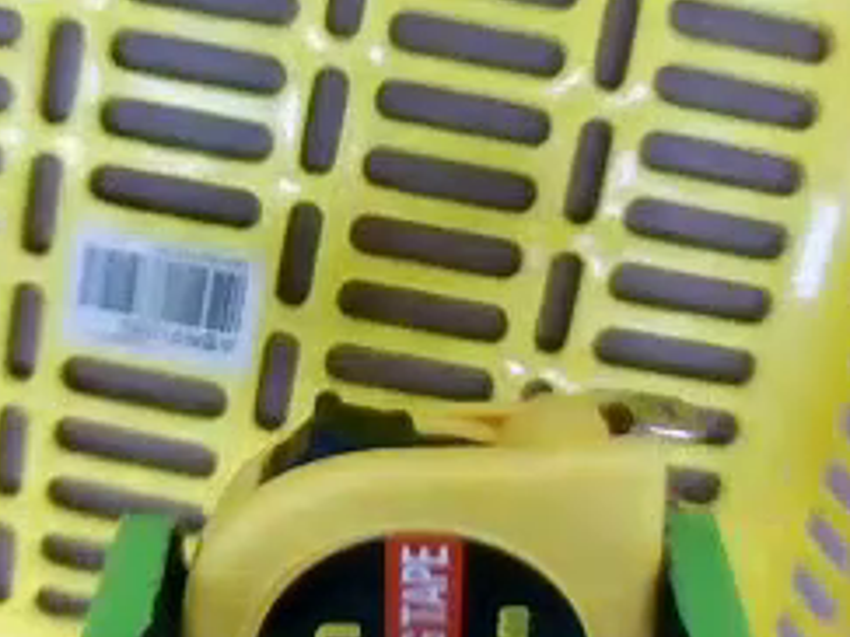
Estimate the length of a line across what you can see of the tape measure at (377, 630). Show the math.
Physical size ~ 4.8 cm
Opposite edges: (187, 630), (652, 630)
Apparent size = 652 - 187 = 465 px
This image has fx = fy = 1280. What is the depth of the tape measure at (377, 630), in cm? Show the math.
Depth = focal length * physical size / apparent size = 1280 * 4.8 / 465 = 13.2 cm
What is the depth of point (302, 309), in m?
0.26
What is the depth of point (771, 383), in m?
0.26
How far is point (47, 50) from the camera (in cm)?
24.6
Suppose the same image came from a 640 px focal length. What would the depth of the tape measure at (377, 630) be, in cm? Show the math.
Depth = focal length * physical size / apparent size = 640 * 4.8 / 465 = 6.6 cm
